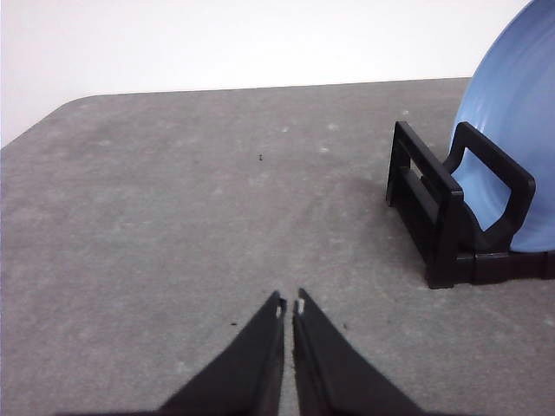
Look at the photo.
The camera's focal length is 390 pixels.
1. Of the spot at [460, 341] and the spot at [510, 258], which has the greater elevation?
spot at [510, 258]
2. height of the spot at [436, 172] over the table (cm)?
8
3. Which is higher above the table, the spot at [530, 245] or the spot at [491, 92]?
spot at [491, 92]
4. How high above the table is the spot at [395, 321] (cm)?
0
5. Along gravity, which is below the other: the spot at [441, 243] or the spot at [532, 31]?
spot at [441, 243]
